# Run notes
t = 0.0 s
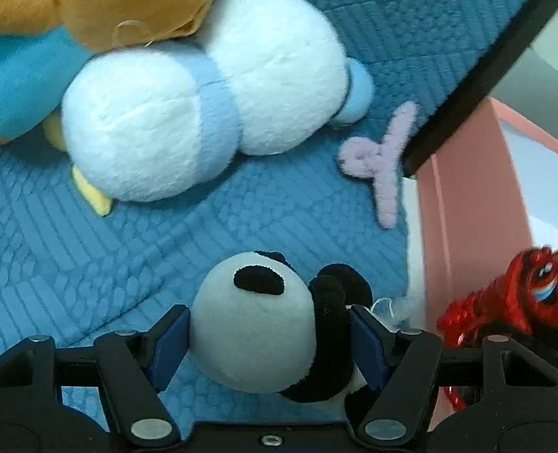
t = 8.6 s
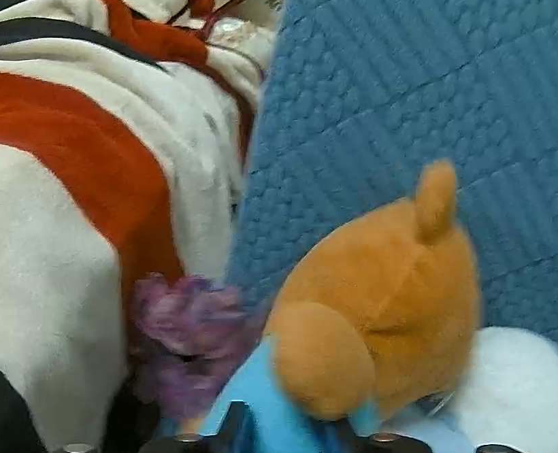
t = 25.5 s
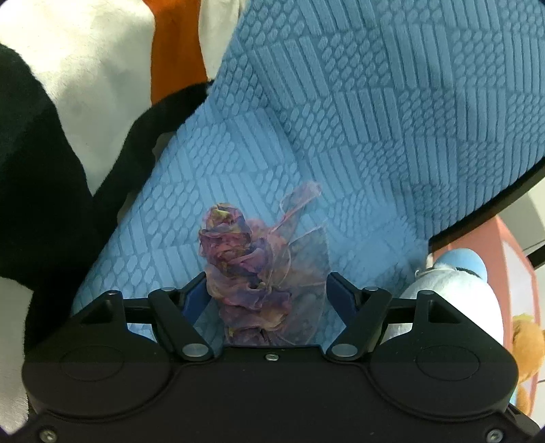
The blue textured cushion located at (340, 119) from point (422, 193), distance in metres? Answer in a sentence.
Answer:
I'd say 0.130 m.
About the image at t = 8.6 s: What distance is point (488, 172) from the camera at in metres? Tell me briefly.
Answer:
Roughly 0.258 m.
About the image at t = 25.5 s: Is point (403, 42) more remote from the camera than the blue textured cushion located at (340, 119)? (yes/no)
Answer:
no
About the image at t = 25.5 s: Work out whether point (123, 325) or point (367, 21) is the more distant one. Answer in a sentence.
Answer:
Point (367, 21) is more distant.
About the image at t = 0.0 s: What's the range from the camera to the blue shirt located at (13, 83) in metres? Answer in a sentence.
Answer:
The blue shirt located at (13, 83) sits about 0.180 m away.
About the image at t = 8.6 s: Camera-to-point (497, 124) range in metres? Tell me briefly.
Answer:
Around 0.246 m.
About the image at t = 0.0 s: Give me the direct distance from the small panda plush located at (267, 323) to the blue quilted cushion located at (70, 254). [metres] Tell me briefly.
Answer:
~0.182 m
